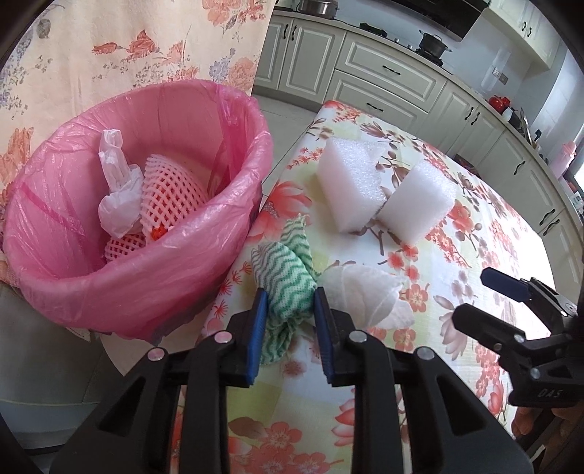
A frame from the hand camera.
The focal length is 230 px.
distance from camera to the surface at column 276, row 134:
132.2 cm.
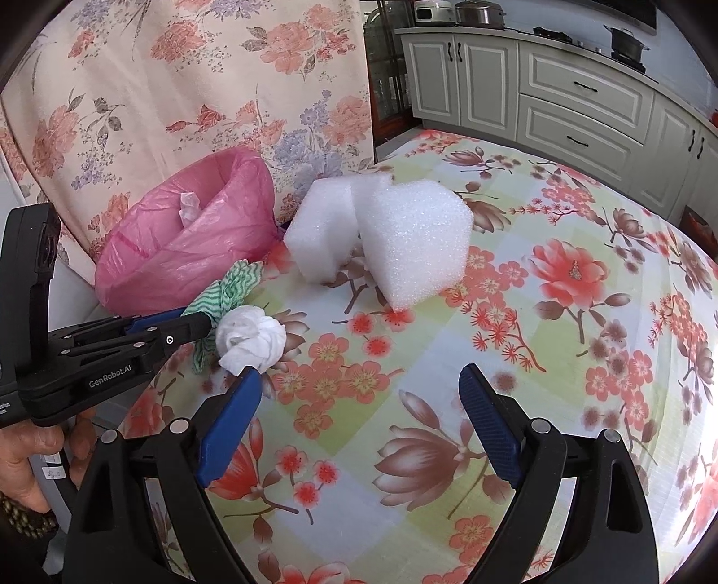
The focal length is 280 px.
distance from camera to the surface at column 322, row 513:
12.8 cm.
